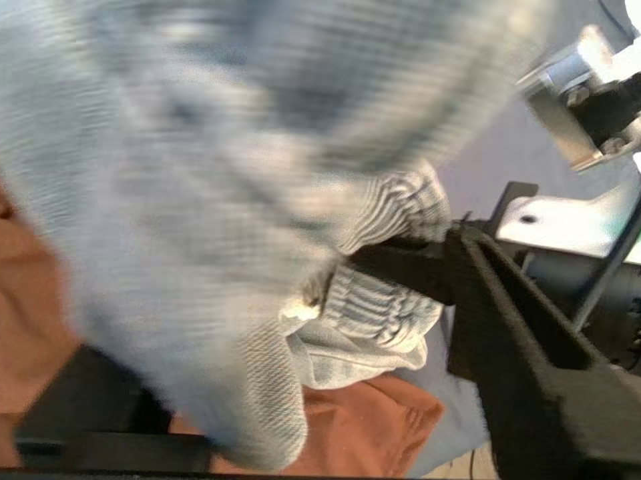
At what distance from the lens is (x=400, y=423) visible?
407 mm

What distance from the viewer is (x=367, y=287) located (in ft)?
0.56

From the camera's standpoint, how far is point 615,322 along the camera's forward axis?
163 millimetres

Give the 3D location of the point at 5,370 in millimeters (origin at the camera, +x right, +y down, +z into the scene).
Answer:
(-182, 76, 239)

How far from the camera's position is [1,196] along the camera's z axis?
26.5 cm

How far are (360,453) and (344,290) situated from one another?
258mm

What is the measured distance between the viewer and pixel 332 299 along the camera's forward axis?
17.6 centimetres

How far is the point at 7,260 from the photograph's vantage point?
10.43 inches

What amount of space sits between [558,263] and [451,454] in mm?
361

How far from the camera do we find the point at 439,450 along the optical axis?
1.453ft

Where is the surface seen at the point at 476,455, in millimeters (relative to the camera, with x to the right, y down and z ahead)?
(166, 232, 475)

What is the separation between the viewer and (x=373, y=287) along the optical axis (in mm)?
172

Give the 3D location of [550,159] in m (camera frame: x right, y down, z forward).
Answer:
(0.354, -0.124, 0.700)

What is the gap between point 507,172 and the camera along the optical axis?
0.63 m
